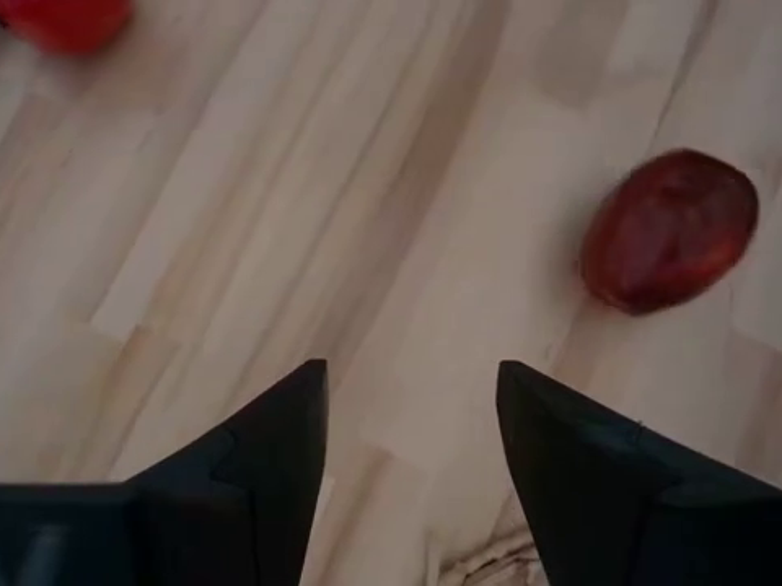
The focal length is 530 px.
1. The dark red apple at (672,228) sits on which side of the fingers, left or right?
right
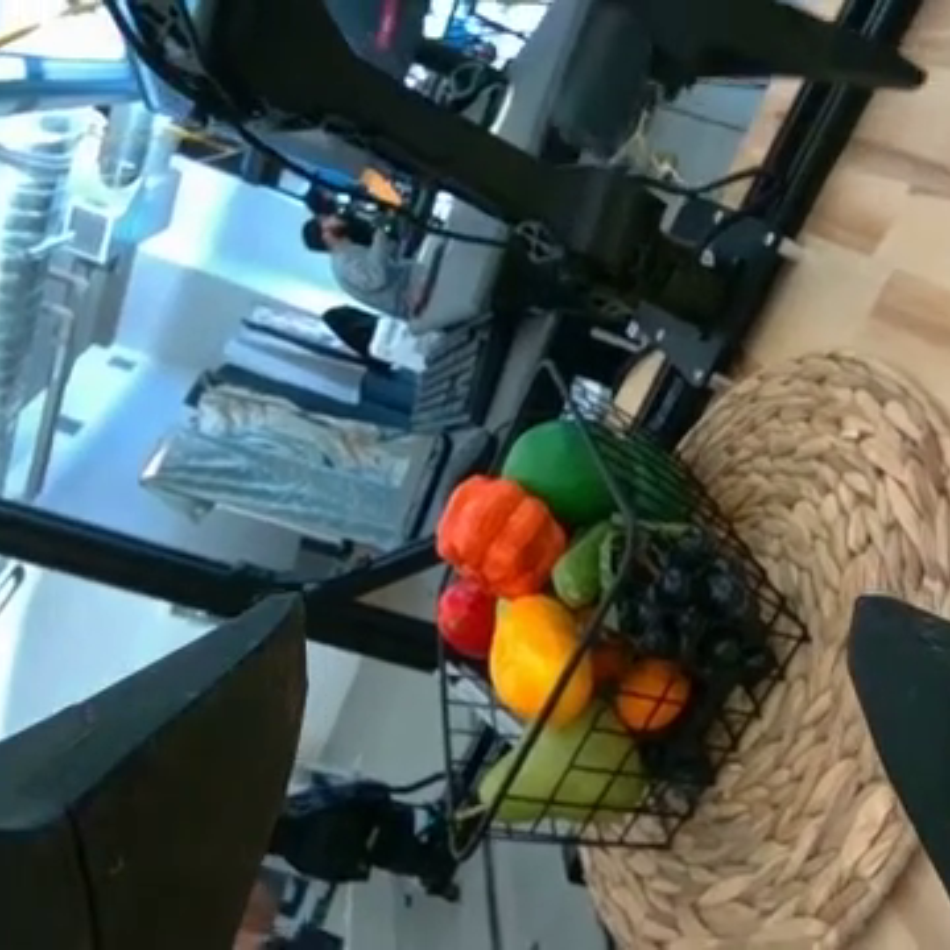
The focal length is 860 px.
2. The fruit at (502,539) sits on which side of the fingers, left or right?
left
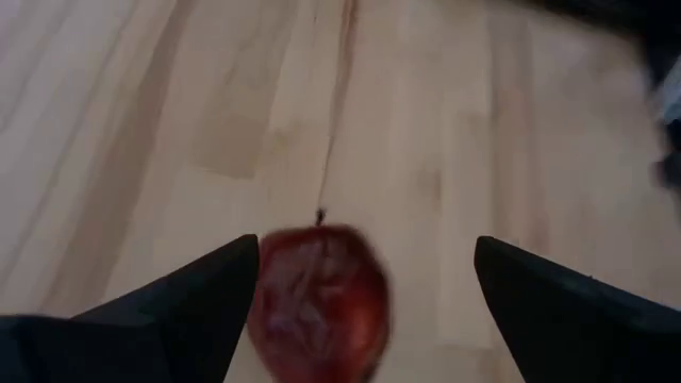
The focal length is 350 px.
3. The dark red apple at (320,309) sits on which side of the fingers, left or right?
left
